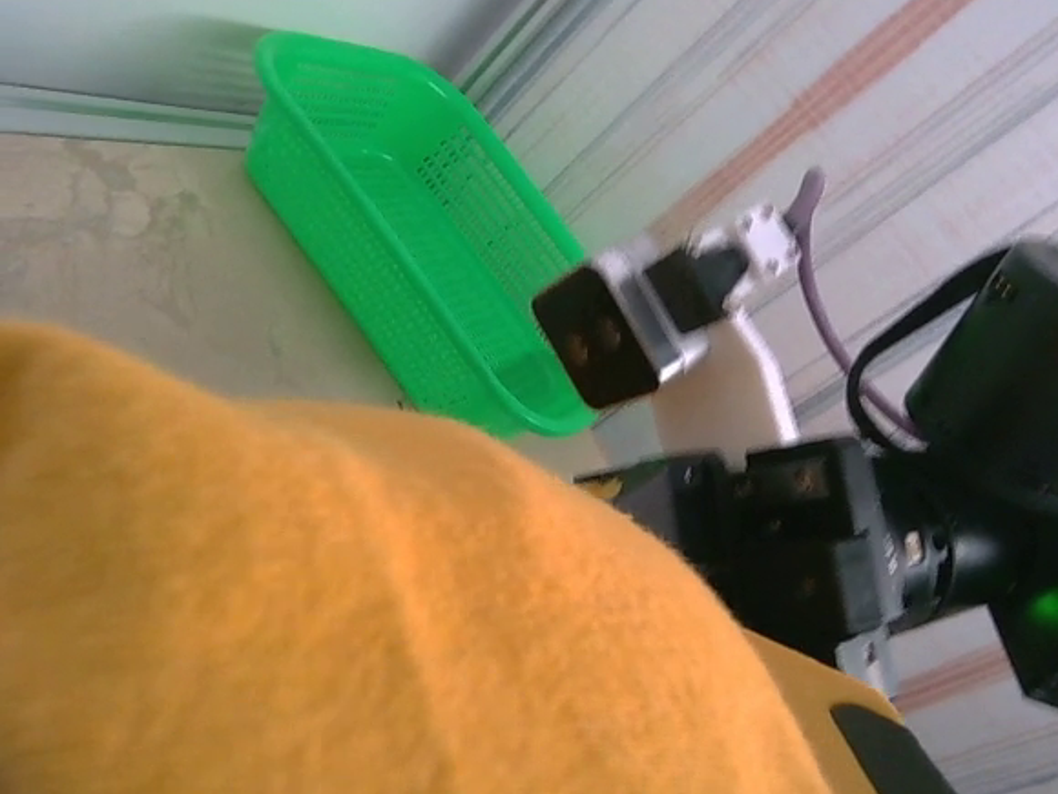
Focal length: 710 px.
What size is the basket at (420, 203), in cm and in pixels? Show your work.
Real size ≈ 37.1 cm
Opposite edges: (286, 33), (574, 433)
Size in the image = sqrt((574 - 286)^2 + (433 - 33)^2) = 493 px
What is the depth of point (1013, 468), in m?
0.19
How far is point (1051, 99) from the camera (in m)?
0.57
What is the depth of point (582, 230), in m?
0.77
